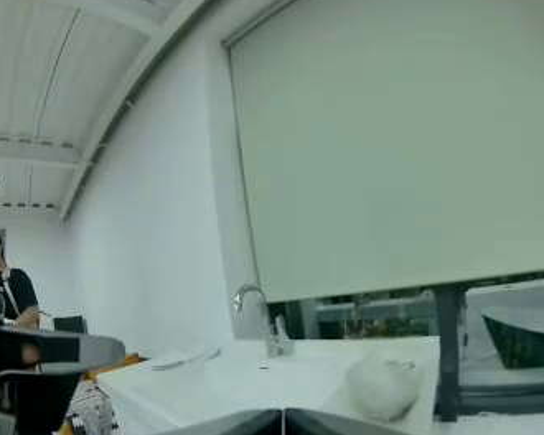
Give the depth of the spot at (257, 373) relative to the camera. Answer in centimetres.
Depth: 68.5 cm.
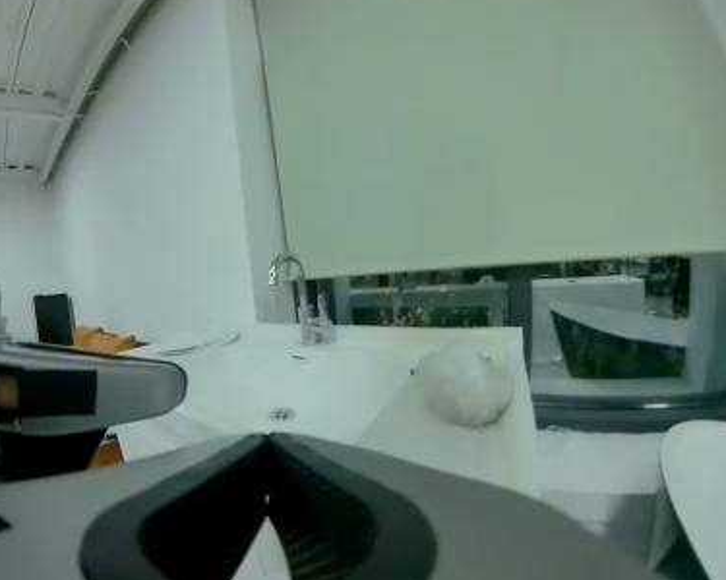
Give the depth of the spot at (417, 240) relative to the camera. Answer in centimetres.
Depth: 89.6 cm.
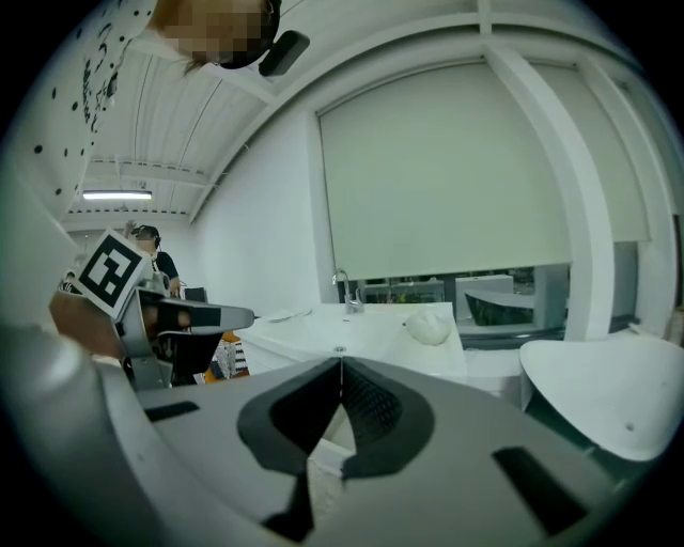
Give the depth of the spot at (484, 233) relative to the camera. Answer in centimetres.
Depth: 69.5 cm.
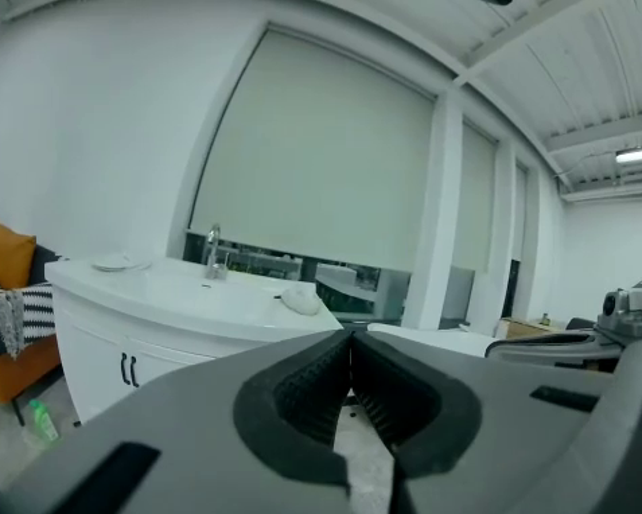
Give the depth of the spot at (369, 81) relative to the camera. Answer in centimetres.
Depth: 120.4 cm.
